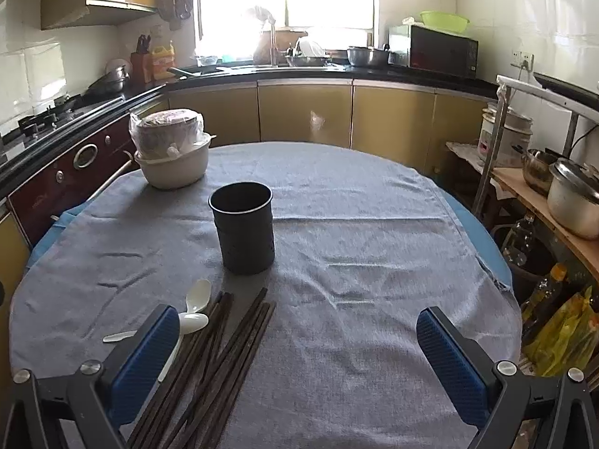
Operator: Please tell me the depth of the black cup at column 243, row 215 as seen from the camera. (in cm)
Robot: 32.5
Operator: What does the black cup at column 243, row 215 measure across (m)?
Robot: 0.070
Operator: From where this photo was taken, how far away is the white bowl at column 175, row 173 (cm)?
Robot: 55.8
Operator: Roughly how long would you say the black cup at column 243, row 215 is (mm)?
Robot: 125
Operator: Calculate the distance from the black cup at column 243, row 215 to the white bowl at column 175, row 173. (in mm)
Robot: 316
